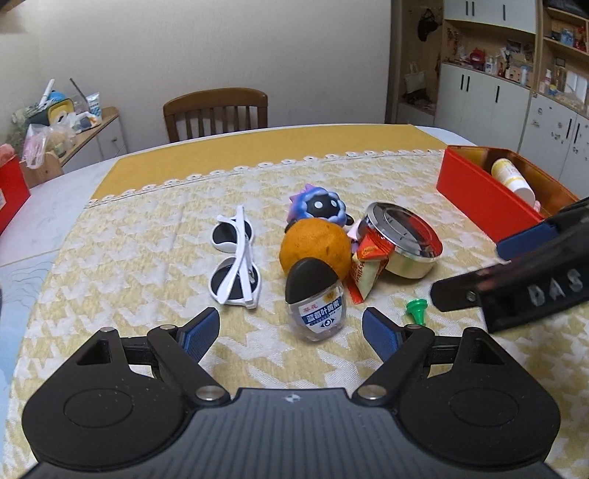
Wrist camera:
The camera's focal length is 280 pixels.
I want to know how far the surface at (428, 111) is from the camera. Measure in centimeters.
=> 228.8 cm
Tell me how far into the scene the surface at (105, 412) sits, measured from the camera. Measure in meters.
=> 0.044 m
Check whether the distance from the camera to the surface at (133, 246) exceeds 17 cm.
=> Yes
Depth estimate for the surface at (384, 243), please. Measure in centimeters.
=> 18.7 cm
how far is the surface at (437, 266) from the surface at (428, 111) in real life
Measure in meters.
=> 2.768 m
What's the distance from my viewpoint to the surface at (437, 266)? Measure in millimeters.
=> 224 mm
